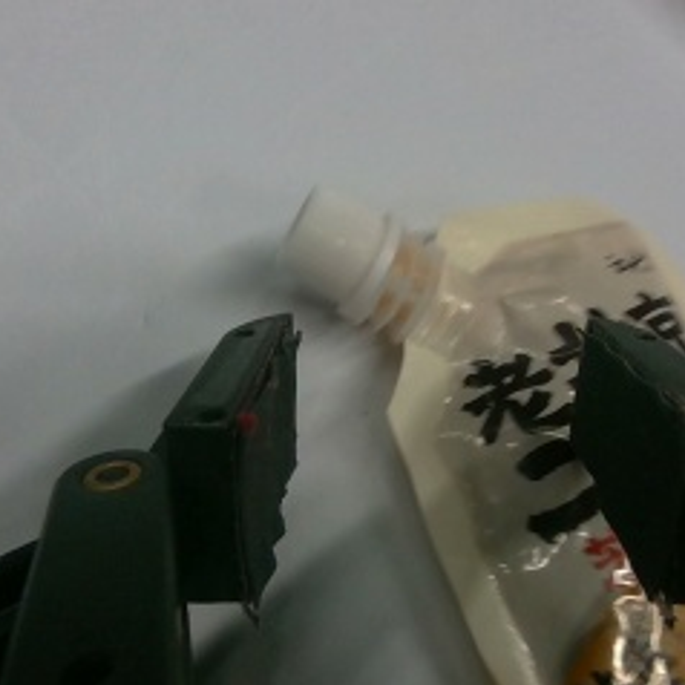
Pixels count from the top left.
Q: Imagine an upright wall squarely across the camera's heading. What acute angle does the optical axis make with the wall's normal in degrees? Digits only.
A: 57
